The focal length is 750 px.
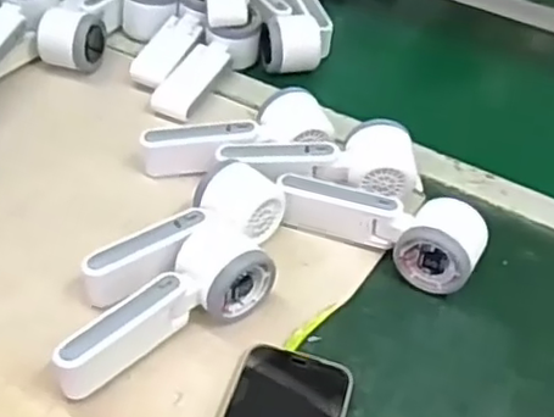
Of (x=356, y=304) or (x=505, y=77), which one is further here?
(x=505, y=77)

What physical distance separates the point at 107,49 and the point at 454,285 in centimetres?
45.6

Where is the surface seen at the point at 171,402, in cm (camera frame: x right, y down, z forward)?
(-7.2, 13.2, 51.1)

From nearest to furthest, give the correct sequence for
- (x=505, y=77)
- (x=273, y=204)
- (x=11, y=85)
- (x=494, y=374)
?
(x=494, y=374) → (x=273, y=204) → (x=11, y=85) → (x=505, y=77)

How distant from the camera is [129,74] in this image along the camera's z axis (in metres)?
0.768

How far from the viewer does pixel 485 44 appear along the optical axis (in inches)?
72.50

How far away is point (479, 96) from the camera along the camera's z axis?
6.329 ft

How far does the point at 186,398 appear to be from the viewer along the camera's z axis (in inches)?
20.24

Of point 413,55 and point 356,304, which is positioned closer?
point 356,304

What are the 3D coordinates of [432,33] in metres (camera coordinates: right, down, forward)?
(0.393, -0.440, 1.912)

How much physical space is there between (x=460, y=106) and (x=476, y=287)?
1448 millimetres

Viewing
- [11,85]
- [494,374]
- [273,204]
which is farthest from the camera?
[11,85]

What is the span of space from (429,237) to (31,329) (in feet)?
0.991

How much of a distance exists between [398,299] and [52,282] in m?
0.268

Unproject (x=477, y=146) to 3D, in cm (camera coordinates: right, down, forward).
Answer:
(52.0, -15.9, 196.3)

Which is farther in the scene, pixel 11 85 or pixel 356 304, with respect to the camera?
pixel 11 85

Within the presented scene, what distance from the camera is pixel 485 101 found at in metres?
1.925

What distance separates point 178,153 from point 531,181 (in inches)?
58.14

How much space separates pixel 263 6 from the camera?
83.1cm

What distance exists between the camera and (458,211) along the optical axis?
1.950 ft

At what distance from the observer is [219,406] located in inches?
19.79

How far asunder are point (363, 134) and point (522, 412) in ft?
0.869

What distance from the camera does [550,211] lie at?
0.673 metres
